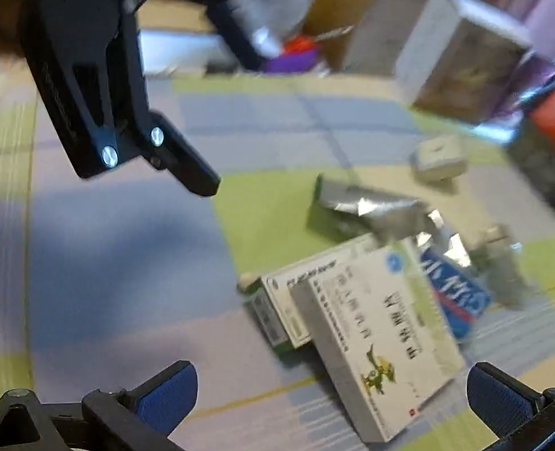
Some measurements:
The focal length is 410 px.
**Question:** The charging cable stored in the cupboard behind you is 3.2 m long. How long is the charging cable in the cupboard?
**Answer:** 3.2 m

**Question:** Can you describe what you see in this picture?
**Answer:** A black gripper is over a checked surface with small printed boxes, a blue packet and a crumpled silver item, and more blurry objects are in the background.

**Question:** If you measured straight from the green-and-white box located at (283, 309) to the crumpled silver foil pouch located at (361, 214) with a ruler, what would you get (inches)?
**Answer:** Approximately 5.6 inches

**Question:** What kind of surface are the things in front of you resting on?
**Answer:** A checked, multicoloured surface

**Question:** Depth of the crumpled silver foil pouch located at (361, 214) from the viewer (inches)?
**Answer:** Approximately 14.7 inches

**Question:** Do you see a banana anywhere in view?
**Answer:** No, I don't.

